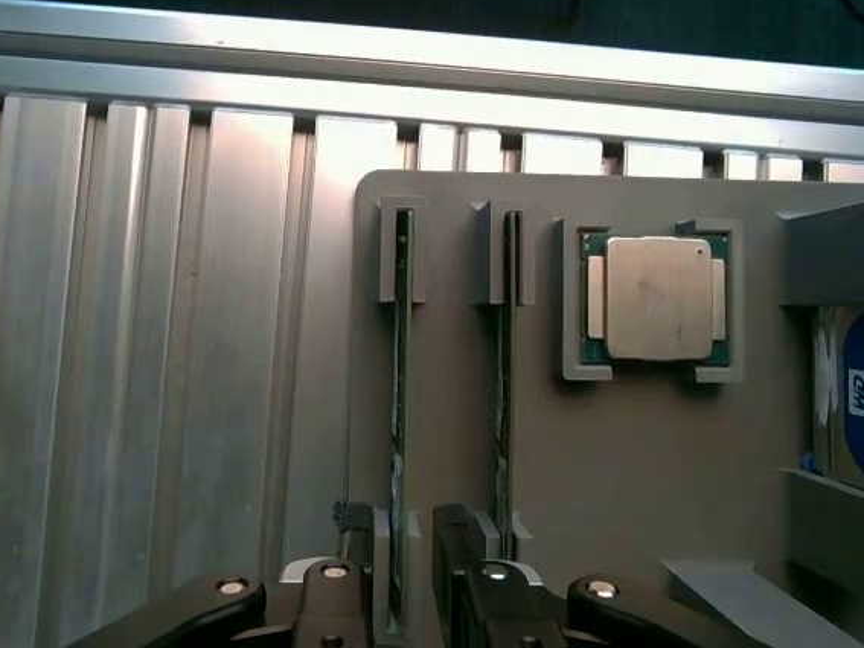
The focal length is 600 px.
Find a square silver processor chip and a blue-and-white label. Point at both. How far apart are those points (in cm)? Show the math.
Square silver processor chip: pixel (659, 316), depth ≈ 20.7 cm
Blue-and-white label: pixel (852, 388), depth ≈ 19.8 cm
Offset across the image ≈ 6.6 cm
Depth offset = 20.7 − 19.8 = 0.9 cm
Total distance = √(offset across the image² + depth offset²) = √(6.6² + 0.9²) = 6.7 cm
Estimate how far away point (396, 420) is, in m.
0.21
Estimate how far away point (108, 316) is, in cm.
22.6
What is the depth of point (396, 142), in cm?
23.7
